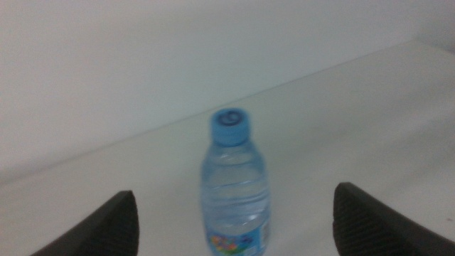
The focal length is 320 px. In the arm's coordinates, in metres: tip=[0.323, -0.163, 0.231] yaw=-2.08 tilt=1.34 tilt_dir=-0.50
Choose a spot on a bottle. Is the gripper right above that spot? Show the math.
Bottle: pixel (234, 195)
Where the gripper would land: below the picture
Gap right in the picture ≈ -0.002 m
Gap up in the picture ≈ 0.114 m
Picture right, in the arm's axes = (cos(yaw), sin(yaw)) = (cos(-2.08), sin(-2.08)) = (-0.487, -0.873)
Picture up, in the arm's axes = (-sin(yaw), cos(yaw)) = (0.873, -0.487)
Move = gap right * picture right + gap up * picture up = -0.002 * (-0.487, -0.873) + 0.114 * (0.873, -0.487) = (0.100, -0.054) m
Target = tip + move = (0.323, -0.163) + (0.100, -0.054) = (0.423, -0.217) m
Length of the move = sqrt(0.100^2 + (-0.054)^2) = 0.114 m
Lined up (within 0.02 m)? 0.114 >= 0.02, so no
